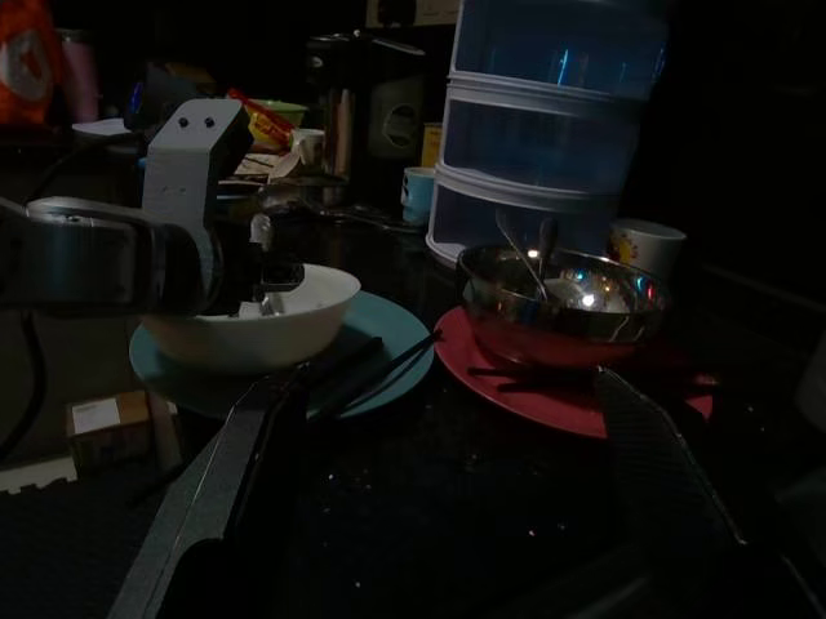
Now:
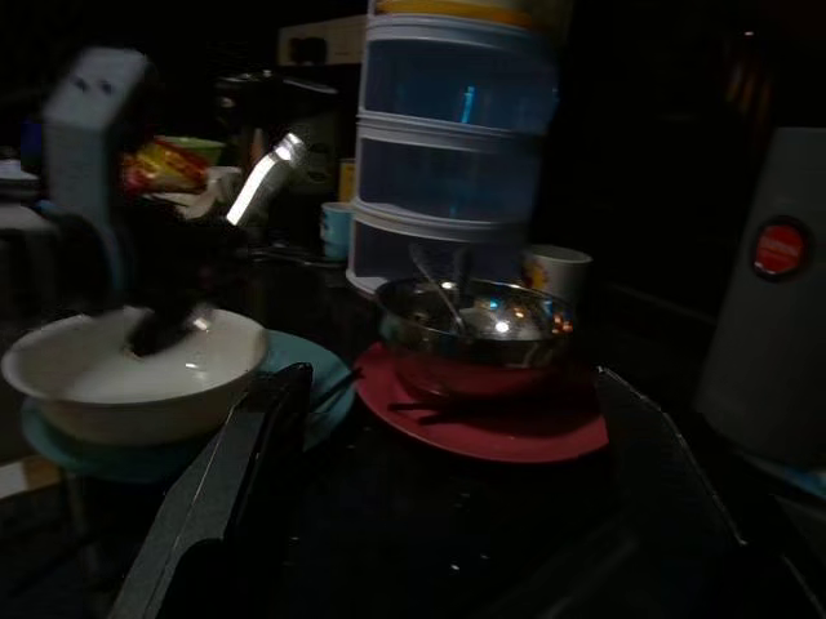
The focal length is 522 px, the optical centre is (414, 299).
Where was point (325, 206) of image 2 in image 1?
[407, 171]
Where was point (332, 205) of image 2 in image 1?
[414, 170]
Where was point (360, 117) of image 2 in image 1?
[451, 78]
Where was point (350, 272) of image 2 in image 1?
[429, 237]
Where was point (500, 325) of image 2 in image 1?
[585, 298]
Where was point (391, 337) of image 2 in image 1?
[474, 301]
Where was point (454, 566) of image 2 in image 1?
[530, 532]
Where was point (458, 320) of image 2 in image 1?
[542, 290]
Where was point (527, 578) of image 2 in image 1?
[605, 553]
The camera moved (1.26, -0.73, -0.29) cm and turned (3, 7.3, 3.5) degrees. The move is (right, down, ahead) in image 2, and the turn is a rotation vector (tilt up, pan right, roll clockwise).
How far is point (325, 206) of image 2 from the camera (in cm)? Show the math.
In image 1: (407, 171)
Lens distortion: small
Corrected for the turn = (407, 171) rotated by (-3, -7.3, -3.5) degrees = (333, 201)
Parallax in x = 333 − 325 = 8 px, too small to triangulate
Estimated depth ≈ 78.6 cm
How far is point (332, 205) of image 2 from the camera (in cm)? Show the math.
In image 1: (414, 170)
Lens distortion: small
Corrected for the turn = (414, 170) rotated by (-3, -7.3, -3.5) degrees = (340, 200)
Parallax in x = 340 − 332 = 8 px, too small to triangulate
Estimated depth ≈ 80.3 cm
